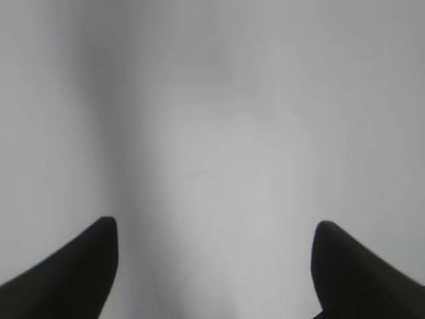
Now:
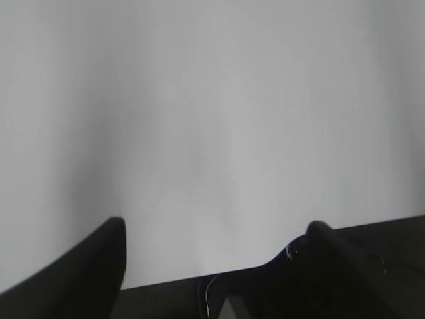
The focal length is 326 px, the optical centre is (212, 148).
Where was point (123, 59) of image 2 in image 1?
[150, 117]
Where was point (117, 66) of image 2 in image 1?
[144, 126]
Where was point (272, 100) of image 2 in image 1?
[323, 157]
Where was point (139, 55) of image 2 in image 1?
[169, 111]
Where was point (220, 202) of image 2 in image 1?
[260, 269]
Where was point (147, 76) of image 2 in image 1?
[178, 135]
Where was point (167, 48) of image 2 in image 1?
[200, 100]
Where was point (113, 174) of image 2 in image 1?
[149, 246]
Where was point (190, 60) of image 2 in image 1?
[228, 113]
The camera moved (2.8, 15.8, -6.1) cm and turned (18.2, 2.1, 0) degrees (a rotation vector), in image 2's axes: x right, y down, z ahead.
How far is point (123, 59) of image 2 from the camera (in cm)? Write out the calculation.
Match in image 1: (150, 117)
Lens distortion: small
With the camera's turn undone = (150, 117) rotated by (-18.2, -2.1, 0) degrees = (136, 222)
Shift in y = 222 - 59 = 163 px
Pixels from centre = 222 - 148 = 74 px
Depth = (focal length * move down - pixels from centre * move ahead) / shift = (326 * 15.8 - 74 * (-6.1)) / 163 = (5150.8 - (-451.4)) / 163 = 5602.2 / 163 = 34.4 cm
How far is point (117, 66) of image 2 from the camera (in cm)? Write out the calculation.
Match in image 1: (144, 126)
Lens distortion: small
With the camera's turn undone = (144, 126) rotated by (-18.2, -2.1, 0) degrees = (129, 232)
Shift in y = 232 - 66 = 166 px
Pixels from centre = 232 - 148 = 84 px
Depth = (focal length * move down - pixels from centre * move ahead) / shift = (326 * 15.8 - 84 * (-6.1)) / 166 = (5150.8 - (-512.4)) / 166 = 5663.2 / 166 = 34.1 cm
